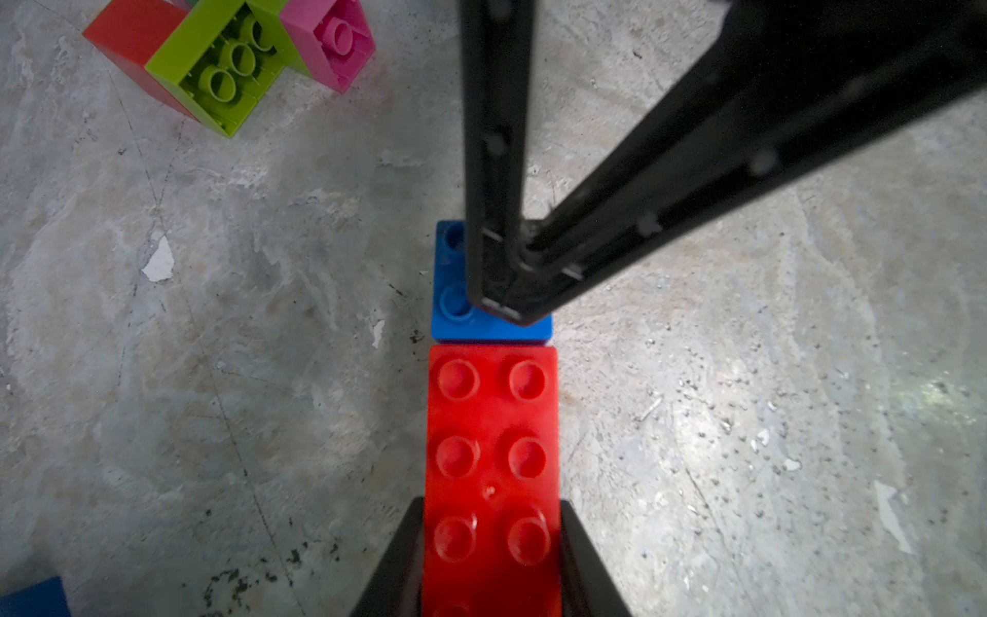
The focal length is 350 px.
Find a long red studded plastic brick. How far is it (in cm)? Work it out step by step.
Pixel: (492, 442)
Endpoints: (426, 481), (558, 481)
Apparent size = 558 - 426 = 132 px
True size ≈ 3.0 cm
Depth = focal length · true size / apparent size = 350 · 3.0 / 132 = 8.0 cm
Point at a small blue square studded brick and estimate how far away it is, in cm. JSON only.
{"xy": [453, 315], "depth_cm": 8.7}
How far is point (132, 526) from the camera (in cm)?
13.8
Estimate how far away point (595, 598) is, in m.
0.062
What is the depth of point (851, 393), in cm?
13.4
